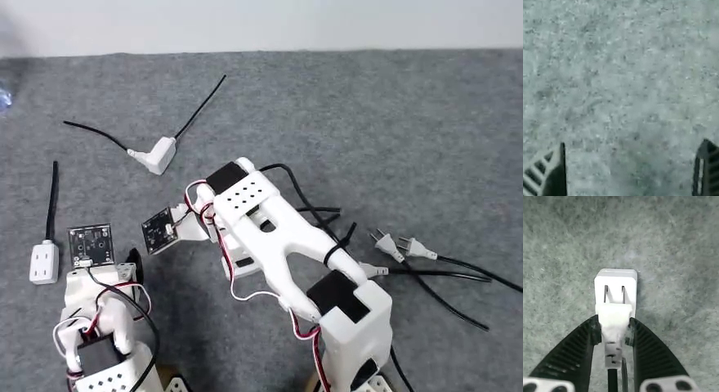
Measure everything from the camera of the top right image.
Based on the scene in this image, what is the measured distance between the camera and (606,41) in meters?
0.182

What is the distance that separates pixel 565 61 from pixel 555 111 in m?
0.024

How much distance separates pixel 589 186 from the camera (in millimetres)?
160

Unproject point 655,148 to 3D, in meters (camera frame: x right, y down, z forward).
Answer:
(0.014, 0.020, 0.162)

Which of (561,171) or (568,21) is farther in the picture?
(568,21)

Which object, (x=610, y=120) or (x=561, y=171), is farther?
(x=610, y=120)

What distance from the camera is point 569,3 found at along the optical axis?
0.192 metres

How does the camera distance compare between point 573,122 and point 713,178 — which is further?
point 573,122

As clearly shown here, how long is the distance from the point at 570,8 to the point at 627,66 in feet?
0.138

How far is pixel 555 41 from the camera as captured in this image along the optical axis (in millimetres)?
185

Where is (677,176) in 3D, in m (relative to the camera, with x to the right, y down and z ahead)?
(0.021, 0.030, 0.158)

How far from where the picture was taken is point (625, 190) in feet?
0.519

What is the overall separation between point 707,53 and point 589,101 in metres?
0.054

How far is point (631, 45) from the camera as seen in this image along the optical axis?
18.0 cm

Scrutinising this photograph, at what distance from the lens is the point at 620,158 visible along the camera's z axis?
0.162 m

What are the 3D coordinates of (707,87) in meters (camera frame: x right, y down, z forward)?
(0.036, -0.004, 0.169)

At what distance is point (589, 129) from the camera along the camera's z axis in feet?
0.551

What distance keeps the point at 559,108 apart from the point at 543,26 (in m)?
0.043

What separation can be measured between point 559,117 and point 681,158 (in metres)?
0.053

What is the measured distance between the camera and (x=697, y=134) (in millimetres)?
162

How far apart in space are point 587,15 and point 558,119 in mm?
52
